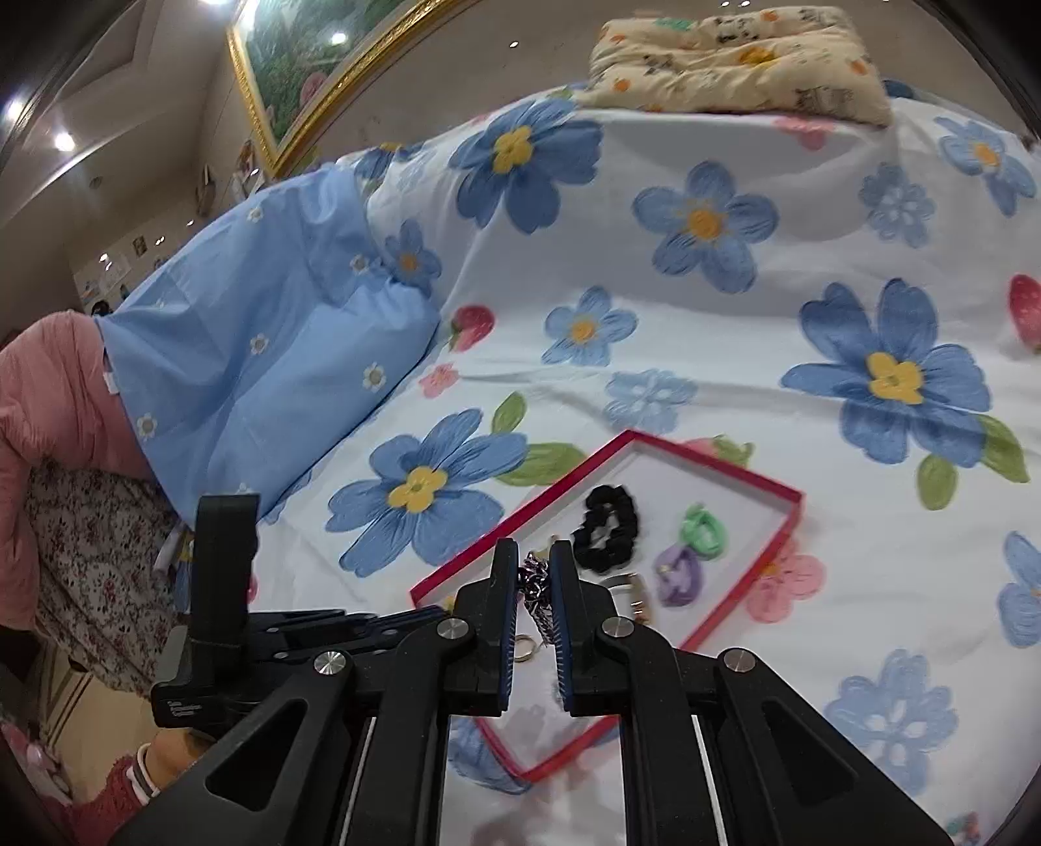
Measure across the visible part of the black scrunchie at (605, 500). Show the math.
Real span ≈ 4.9 cm
Edge pixels: (583, 523), (636, 536)
Span in the image = √((636 - 583)² + (536 - 523)²) = 55 px
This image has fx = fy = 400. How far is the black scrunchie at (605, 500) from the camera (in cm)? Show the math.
Depth = focal length × real span / span in the image = 400 × 4.9 / 55 = 35.6 cm
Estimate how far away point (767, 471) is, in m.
0.32
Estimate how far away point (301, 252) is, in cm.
73.1
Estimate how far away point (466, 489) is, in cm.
46.7
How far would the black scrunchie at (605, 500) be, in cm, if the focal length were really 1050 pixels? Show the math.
Depth = focal length × real span / span in the image = 1050 × 4.9 / 55 = 93.5 cm
